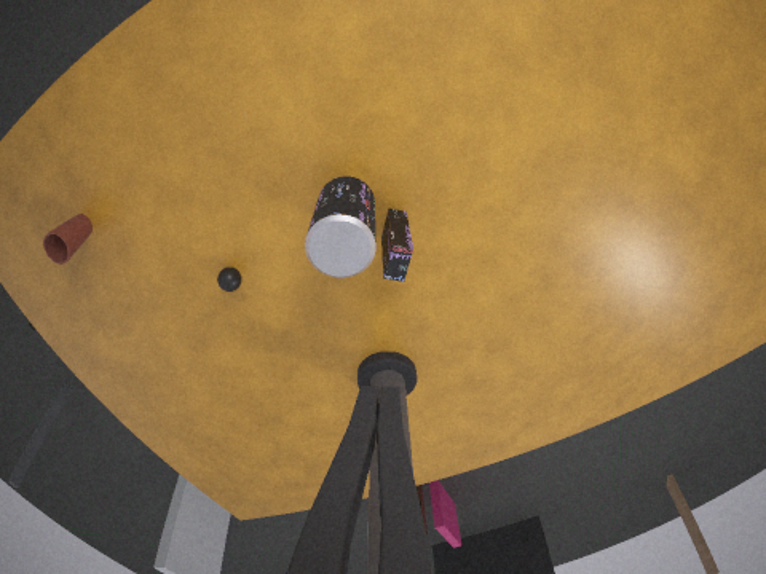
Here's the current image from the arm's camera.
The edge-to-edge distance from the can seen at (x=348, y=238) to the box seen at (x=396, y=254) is 0.016 m.
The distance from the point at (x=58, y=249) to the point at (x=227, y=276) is 0.248 m.
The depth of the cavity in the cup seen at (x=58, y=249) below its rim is 0.066 m.
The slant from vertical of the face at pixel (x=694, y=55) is 90 degrees.
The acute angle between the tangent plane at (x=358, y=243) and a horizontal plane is 0 degrees.
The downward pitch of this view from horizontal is 58 degrees.
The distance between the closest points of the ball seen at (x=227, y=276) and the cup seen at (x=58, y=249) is 0.199 m.
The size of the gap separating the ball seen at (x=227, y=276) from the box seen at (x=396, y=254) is 0.185 m.
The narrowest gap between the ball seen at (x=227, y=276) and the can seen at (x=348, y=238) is 0.132 m.
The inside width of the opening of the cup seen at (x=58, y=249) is 0.041 m.
